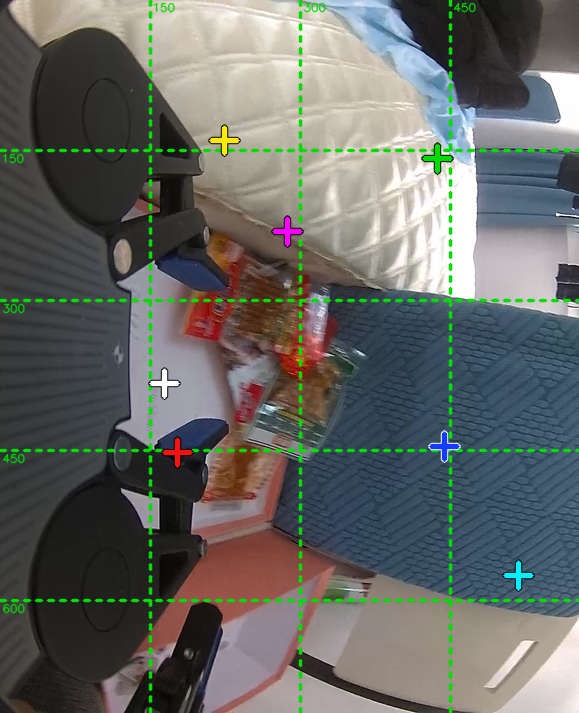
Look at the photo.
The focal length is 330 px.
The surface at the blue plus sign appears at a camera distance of 34.1 cm.
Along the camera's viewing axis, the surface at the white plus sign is 31.2 cm out.
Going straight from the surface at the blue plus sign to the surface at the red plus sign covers 32.3 cm.
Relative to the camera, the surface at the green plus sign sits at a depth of 37.1 cm.
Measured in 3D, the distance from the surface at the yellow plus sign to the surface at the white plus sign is 22.8 cm.
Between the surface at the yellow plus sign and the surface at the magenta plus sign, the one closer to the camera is the surface at the yellow plus sign.
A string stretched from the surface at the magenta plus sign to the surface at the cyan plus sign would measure 44.2 cm.
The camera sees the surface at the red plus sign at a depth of 9.8 cm.
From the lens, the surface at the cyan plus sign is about 26.3 cm away.
